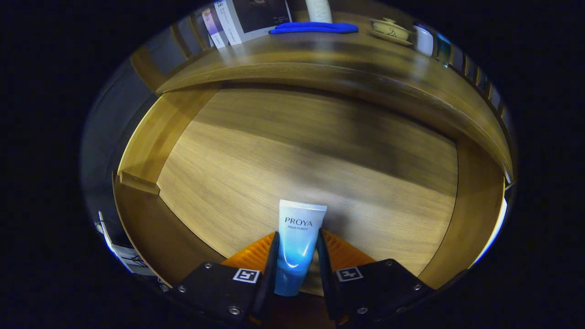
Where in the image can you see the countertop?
(329,55)

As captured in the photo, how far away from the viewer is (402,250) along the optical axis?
122 mm

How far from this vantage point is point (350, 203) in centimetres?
15.5

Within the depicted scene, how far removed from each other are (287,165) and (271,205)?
5.9 centimetres

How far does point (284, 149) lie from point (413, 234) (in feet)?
0.694

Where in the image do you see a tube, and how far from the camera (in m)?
(298, 242), 0.126 m

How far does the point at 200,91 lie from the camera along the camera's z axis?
0.705ft

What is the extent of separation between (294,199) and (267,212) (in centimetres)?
3.5

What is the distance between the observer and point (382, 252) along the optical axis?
12.8 cm

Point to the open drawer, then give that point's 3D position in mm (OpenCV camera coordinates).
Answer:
(320, 151), at (28, -27, 181)

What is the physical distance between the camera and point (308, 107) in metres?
0.209

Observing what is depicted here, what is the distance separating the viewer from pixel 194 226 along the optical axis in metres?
0.164

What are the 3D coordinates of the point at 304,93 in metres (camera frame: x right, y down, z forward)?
(0.013, -0.148, 0.222)

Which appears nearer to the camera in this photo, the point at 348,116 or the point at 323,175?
the point at 323,175

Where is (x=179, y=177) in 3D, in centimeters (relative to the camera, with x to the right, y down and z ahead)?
(-20.0, 1.4, 19.7)

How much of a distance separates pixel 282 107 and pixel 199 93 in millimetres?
185

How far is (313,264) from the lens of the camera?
0.132m

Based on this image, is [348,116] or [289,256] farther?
[348,116]

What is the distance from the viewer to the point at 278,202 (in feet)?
0.543

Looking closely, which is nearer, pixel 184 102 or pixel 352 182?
pixel 352 182
